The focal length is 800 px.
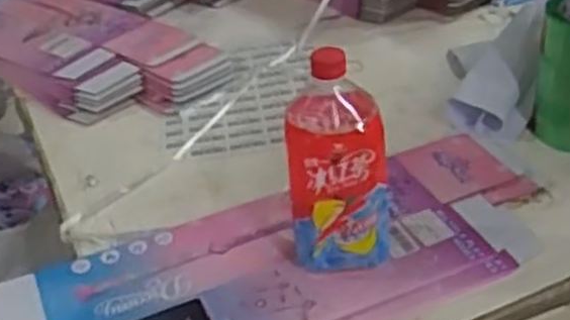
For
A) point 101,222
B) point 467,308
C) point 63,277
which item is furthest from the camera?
point 101,222

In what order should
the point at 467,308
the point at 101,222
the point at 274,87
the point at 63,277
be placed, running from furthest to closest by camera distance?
1. the point at 274,87
2. the point at 101,222
3. the point at 63,277
4. the point at 467,308

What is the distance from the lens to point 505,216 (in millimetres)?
852

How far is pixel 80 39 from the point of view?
125.8cm

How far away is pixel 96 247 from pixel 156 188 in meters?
0.132

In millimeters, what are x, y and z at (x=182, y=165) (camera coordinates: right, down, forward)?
(-127, 7, 1013)

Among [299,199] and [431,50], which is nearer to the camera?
[299,199]

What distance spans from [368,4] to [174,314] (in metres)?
0.702

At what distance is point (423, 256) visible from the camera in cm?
79.3

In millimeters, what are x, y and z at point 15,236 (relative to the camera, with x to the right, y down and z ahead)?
(-375, 108, 1138)

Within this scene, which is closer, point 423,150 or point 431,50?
point 423,150

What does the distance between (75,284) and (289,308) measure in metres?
0.224

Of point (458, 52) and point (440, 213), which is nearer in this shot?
point (440, 213)

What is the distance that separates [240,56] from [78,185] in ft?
1.221

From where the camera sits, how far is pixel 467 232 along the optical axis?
2.678 ft

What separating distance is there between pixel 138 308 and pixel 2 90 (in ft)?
3.480

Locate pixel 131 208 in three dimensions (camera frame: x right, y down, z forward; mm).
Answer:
(-177, 57, 941)

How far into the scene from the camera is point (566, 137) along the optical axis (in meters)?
0.974

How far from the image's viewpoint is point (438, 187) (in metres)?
0.882

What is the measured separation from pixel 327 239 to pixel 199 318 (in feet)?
0.464

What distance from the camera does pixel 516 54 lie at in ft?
3.454

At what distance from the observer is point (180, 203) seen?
3.080ft

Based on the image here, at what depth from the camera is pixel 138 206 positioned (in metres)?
0.942
